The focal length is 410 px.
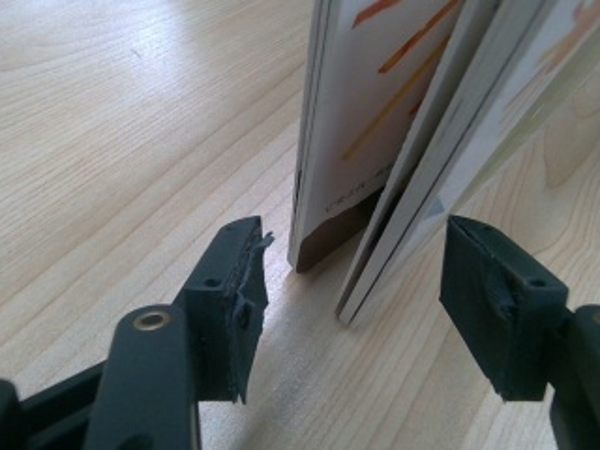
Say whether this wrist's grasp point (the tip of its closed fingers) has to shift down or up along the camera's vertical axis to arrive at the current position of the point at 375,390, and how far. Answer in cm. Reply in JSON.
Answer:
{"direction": "down", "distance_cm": 4.5}

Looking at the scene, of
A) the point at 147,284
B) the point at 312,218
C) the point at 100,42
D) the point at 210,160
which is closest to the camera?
the point at 312,218

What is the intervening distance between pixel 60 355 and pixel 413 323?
0.114m

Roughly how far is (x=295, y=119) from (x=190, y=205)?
0.064 metres

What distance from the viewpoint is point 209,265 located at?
2.99 inches

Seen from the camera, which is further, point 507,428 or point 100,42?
point 100,42

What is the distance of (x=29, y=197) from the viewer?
0.508ft

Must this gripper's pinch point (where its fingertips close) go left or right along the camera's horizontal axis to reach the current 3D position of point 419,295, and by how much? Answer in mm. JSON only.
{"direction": "right", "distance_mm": 30}

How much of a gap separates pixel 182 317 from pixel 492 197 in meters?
0.150

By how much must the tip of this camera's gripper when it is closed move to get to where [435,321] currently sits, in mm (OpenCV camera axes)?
(35, 27, 29)

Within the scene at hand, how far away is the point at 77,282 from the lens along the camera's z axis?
5.48 inches

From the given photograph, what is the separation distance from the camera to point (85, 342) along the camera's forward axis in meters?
0.129

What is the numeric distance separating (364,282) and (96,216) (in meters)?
0.103

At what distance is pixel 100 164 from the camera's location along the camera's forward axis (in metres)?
0.166

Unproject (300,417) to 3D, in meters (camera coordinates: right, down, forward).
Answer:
(0.000, 0.058, 0.123)

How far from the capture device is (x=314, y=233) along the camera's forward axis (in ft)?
0.418

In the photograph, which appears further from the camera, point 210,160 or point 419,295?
point 210,160

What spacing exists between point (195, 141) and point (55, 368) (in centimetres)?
9.9

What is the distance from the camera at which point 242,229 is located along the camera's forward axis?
0.089 meters

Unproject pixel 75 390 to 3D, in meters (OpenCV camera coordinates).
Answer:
(-0.033, 0.025, 0.061)

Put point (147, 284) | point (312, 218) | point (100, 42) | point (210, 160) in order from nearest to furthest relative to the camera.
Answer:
point (312, 218) → point (147, 284) → point (210, 160) → point (100, 42)

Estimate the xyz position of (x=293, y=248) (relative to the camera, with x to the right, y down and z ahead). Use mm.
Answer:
(-2, 8, 134)

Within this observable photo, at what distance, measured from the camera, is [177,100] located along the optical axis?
18.8cm

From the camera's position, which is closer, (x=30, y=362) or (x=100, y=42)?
(x=30, y=362)

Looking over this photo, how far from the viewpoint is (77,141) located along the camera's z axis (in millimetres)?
171

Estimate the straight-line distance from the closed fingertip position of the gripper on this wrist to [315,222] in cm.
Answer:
1.5

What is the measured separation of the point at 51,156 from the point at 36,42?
76 mm
